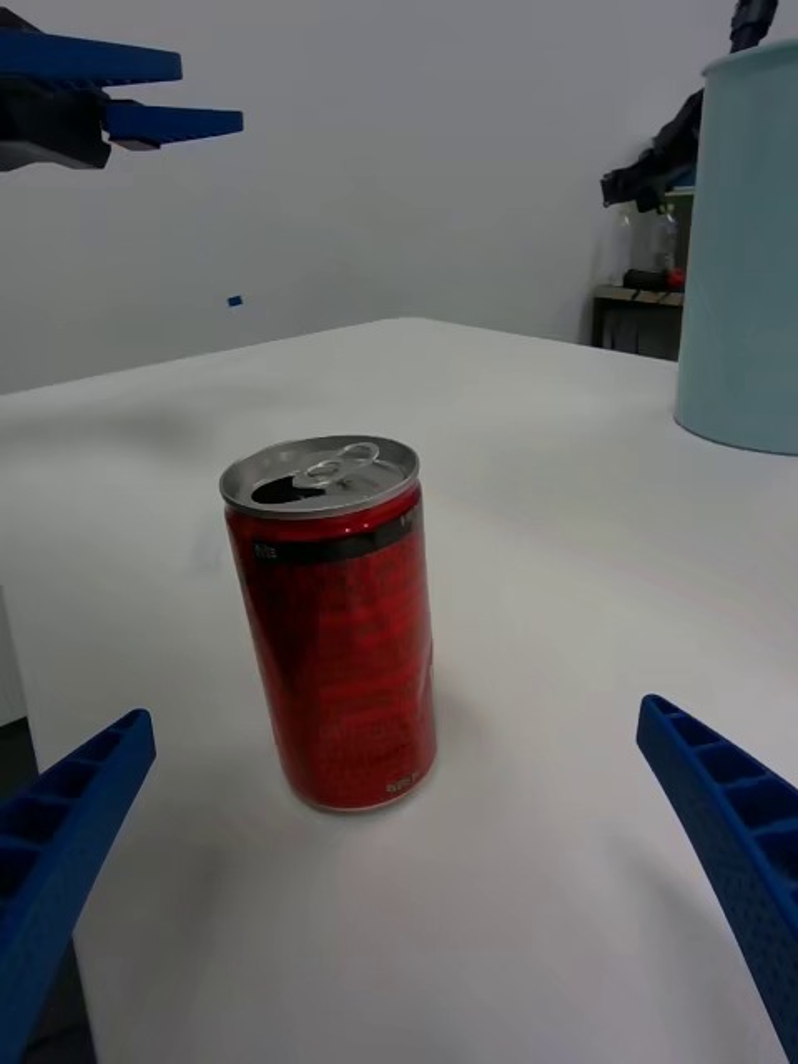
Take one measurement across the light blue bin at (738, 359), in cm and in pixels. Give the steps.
Physical size: about 22.2 cm
Opposite edges: (737, 55), (737, 446)
Size in the image = 446 - 55 = 391 px
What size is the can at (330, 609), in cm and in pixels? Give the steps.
Physical size: about 11.0 cm
Opposite edges: (316, 437), (348, 810)
Size in the image = sqrt((348 - 316)^2 + (810 - 437)^2) = 374 px
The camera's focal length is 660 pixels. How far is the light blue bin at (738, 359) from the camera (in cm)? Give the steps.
Depth = focal length * physical size / size in the image = 660 * 22.2 / 391 = 37.5 cm
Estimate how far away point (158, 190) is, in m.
1.206
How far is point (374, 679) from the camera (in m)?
0.174
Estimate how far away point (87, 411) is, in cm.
64.6
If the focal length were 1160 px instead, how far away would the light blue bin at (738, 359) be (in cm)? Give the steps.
Depth = focal length * physical size / size in the image = 1160 * 22.2 / 391 = 65.9 cm
